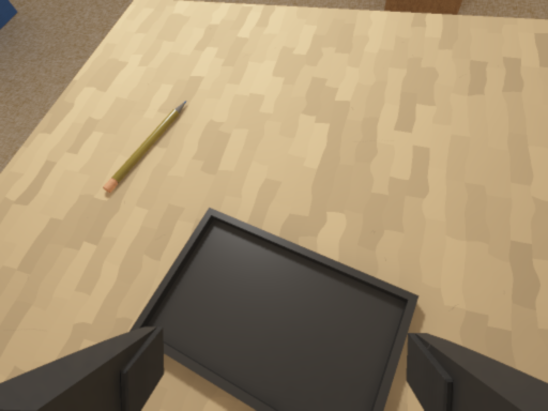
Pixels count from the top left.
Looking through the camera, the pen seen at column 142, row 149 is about 332 millimetres away.
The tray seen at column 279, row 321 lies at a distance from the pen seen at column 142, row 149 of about 216 millimetres.
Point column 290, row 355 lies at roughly 230 millimetres from the camera.
